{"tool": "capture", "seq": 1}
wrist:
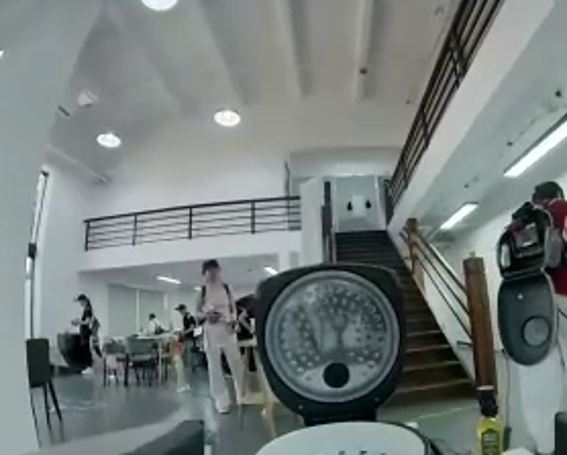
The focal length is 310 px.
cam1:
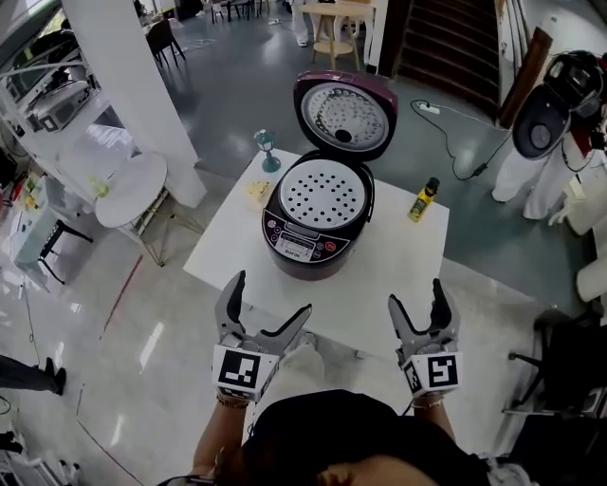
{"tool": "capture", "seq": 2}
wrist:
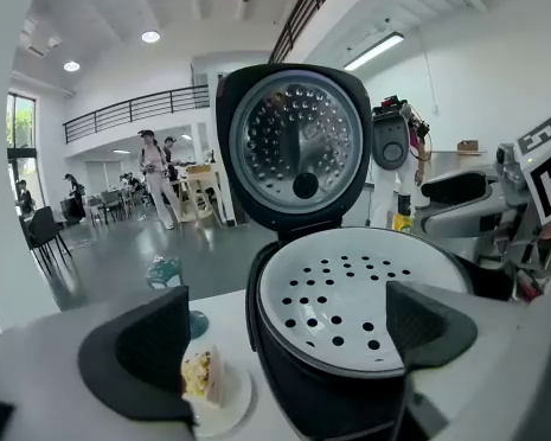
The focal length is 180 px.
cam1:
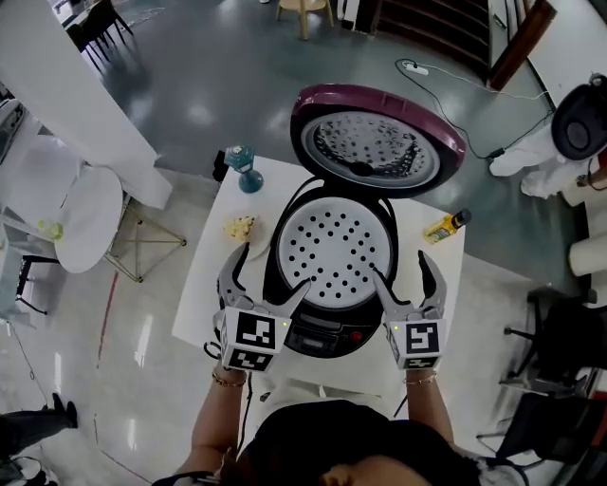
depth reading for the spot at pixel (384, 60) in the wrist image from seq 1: 5.76 metres
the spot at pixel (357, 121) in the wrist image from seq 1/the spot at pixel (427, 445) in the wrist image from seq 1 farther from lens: the spot at pixel (357, 121) in the wrist image from seq 1
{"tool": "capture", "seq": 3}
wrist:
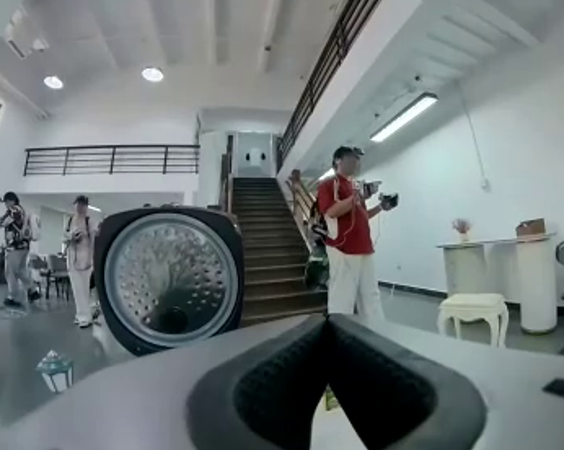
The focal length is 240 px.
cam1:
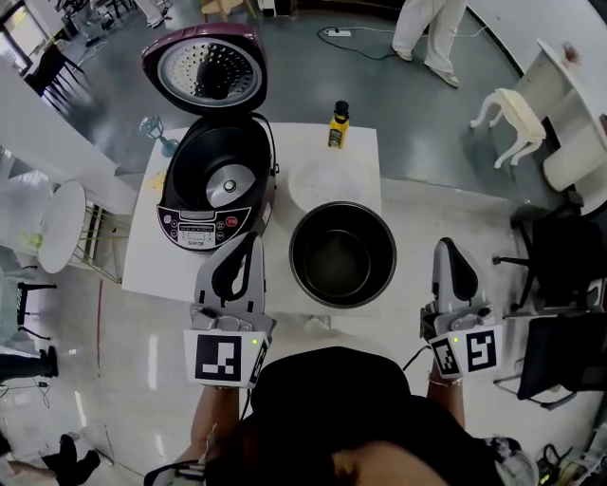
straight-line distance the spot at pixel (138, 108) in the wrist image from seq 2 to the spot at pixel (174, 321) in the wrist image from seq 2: 6.72 metres
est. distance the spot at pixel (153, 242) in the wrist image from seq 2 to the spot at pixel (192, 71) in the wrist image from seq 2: 5.48 metres
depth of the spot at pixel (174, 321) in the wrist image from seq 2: 0.09 metres
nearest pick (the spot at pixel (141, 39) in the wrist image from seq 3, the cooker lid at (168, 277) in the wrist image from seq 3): the cooker lid at (168, 277) in the wrist image from seq 3
